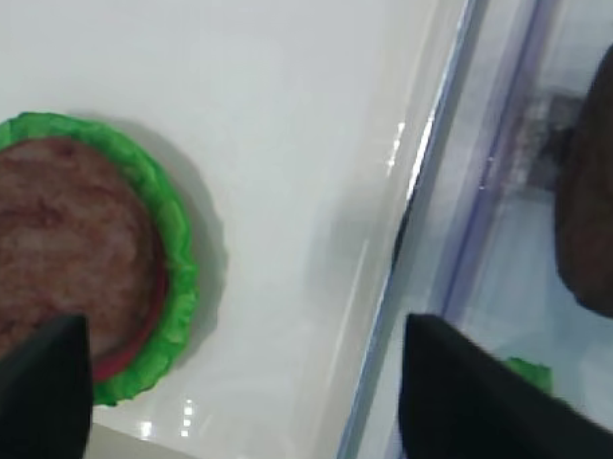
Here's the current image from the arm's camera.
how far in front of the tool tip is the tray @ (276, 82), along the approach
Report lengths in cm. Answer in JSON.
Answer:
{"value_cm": 15.5}
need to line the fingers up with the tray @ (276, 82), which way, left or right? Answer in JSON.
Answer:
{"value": "right"}
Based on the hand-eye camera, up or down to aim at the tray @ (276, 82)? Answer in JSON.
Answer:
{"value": "up"}
